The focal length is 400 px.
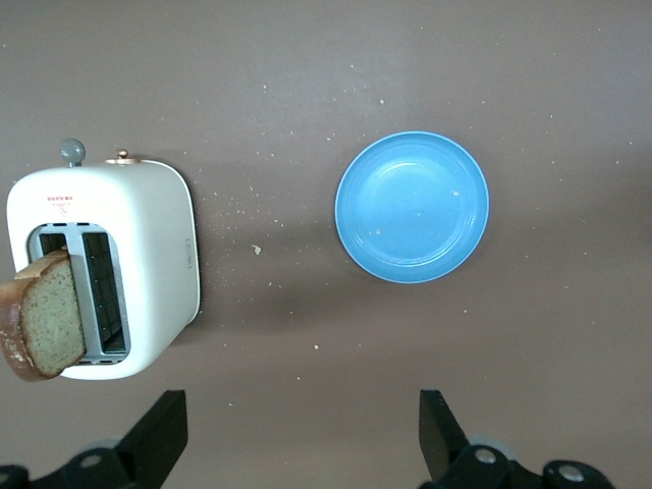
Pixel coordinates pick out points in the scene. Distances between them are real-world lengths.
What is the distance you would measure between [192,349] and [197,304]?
0.09 meters

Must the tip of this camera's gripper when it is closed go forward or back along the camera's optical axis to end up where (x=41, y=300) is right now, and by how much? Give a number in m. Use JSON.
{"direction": "forward", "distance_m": 0.182}

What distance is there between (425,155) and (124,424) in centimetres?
60.1

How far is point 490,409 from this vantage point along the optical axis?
60.9 centimetres

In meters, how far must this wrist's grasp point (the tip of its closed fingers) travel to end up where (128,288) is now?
0.29

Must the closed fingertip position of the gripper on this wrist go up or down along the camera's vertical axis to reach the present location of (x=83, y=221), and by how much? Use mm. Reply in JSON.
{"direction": "up", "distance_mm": 88}

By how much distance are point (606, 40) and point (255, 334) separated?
600mm

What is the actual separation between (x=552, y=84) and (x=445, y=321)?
344mm

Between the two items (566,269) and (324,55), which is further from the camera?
(566,269)

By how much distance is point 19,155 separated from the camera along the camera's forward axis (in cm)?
51.2

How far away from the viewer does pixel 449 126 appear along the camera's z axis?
0.51m

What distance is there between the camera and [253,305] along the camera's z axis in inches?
22.23

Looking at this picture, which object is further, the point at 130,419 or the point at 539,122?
the point at 130,419

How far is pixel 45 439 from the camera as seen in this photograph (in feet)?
2.02

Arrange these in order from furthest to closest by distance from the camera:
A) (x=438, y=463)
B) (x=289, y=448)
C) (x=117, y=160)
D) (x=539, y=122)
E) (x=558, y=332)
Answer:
(x=289, y=448) → (x=558, y=332) → (x=539, y=122) → (x=117, y=160) → (x=438, y=463)

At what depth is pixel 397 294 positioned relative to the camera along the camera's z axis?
0.56 meters

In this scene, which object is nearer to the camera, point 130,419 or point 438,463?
point 438,463

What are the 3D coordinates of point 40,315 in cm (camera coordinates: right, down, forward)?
(-25.5, 5.9, 34.5)

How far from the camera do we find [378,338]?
0.58 meters

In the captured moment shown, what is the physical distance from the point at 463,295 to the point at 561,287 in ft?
0.47

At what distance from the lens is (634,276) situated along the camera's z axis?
0.56 m

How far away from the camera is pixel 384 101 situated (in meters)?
0.50

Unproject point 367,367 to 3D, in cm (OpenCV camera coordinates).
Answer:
(5.7, 17.7, 59.0)

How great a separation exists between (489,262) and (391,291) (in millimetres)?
143

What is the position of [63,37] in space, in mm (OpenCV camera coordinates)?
(-326, -259, 481)

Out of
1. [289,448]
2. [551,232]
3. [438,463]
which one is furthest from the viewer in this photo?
[289,448]

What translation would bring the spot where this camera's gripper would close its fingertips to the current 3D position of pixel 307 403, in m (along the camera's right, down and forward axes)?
(-0.024, 0.176, 0.440)
